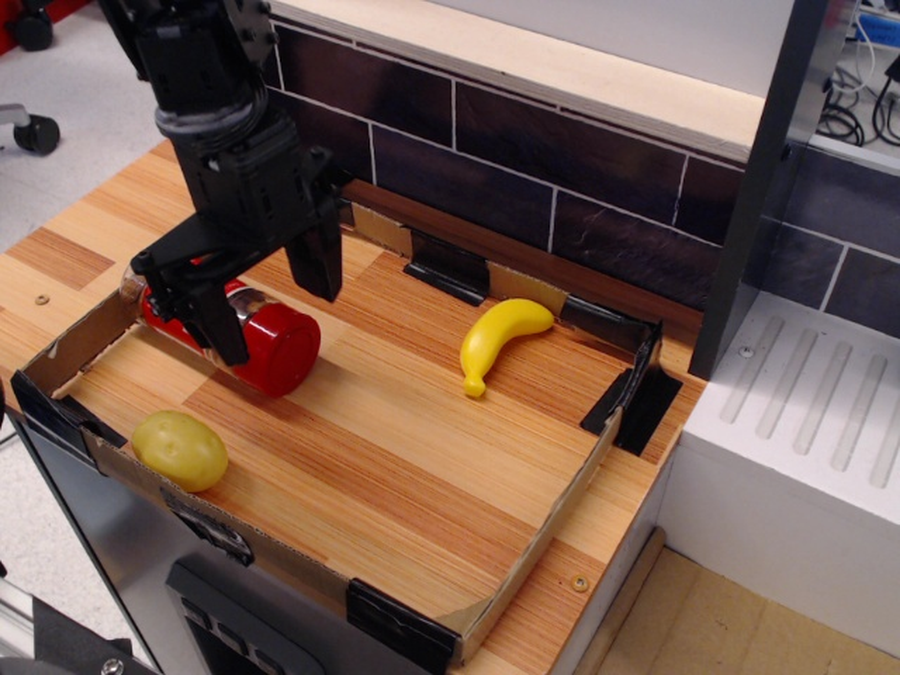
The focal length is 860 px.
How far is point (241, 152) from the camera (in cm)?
30.5
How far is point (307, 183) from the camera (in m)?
0.333
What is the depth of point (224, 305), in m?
0.351
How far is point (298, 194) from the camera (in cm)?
33.1
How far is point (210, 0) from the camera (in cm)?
31.1
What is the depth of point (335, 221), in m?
0.384
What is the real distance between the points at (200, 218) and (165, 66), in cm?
6.6
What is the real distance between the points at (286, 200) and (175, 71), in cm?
6.0
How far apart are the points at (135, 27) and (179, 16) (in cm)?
1.6
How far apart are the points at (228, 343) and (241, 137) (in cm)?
9.4
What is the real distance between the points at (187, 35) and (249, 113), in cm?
3.5
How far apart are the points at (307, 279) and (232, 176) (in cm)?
10.2
